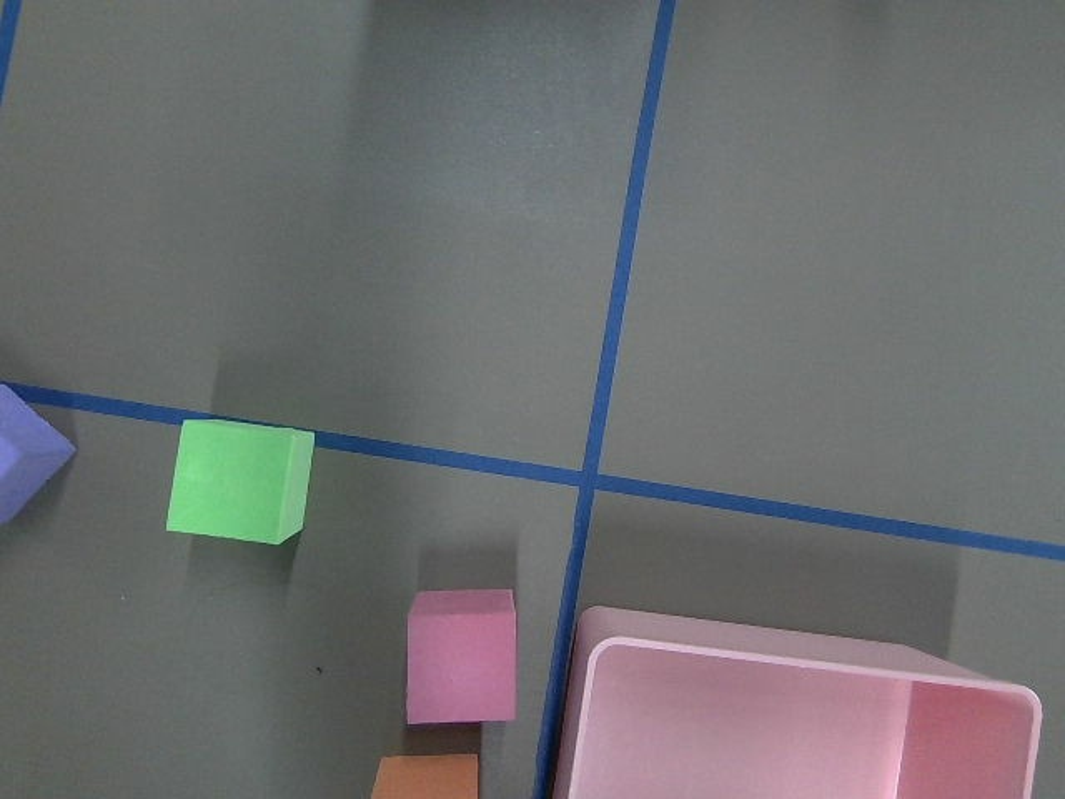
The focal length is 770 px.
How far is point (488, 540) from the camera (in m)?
0.485
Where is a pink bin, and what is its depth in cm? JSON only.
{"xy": [686, 708], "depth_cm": 49.1}
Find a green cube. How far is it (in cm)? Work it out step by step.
Position in the image: (242, 475)
Edges: (233, 538), (248, 425)
Size in the image = sqrt((248 - 233)^2 + (538 - 425)^2) = 114 px
Real size ≈ 6.2 cm
Depth = focal length * real size / size in the image = 770 * 6.2 / 114 = 41.9 cm
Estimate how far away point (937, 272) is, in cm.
50.8
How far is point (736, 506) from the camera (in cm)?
49.6
